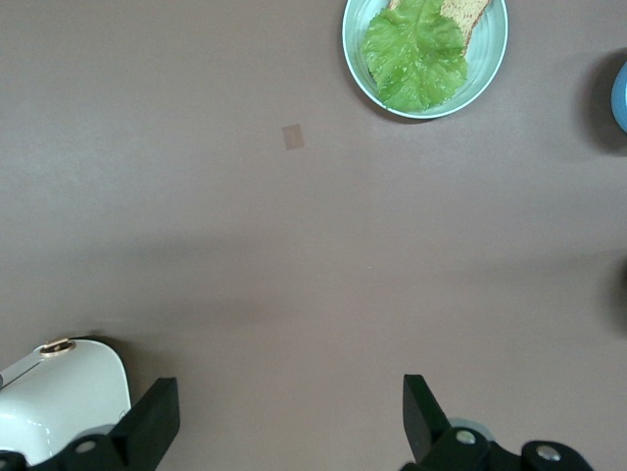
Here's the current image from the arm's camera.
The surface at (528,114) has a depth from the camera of 49 cm.
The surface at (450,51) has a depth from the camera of 45 cm.
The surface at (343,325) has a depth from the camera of 53 cm.
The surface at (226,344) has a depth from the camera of 54 cm.
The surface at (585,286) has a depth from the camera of 52 cm.
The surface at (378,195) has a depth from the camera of 50 cm.
